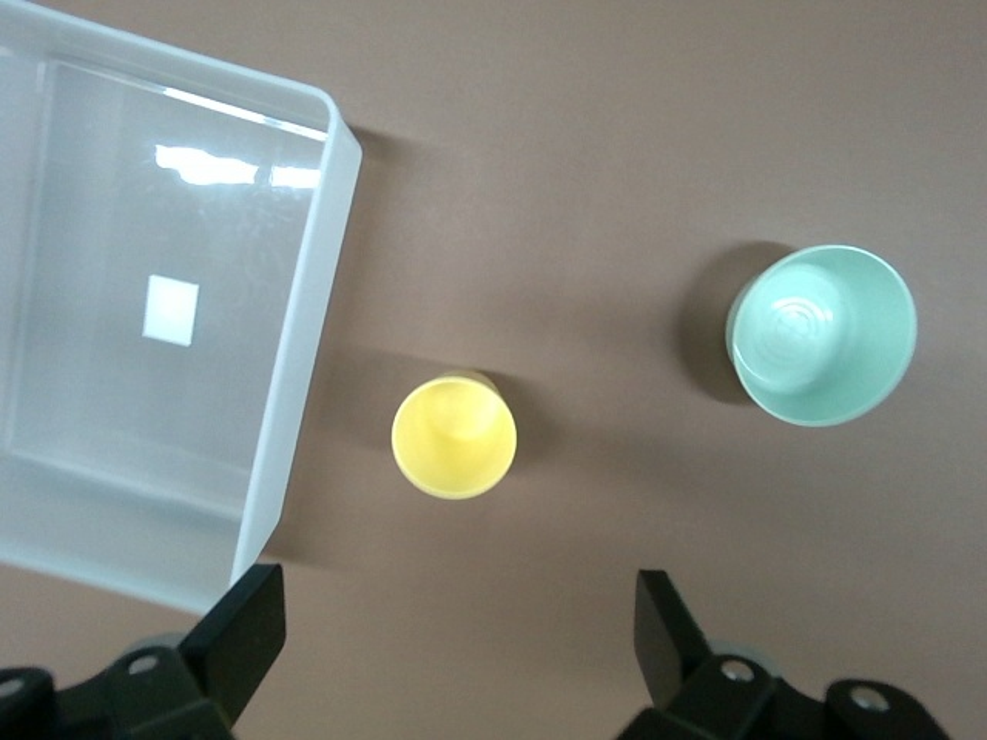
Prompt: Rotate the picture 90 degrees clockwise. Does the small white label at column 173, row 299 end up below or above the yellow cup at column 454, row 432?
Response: Above

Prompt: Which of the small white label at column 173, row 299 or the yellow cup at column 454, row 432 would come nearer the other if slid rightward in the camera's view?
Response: The small white label

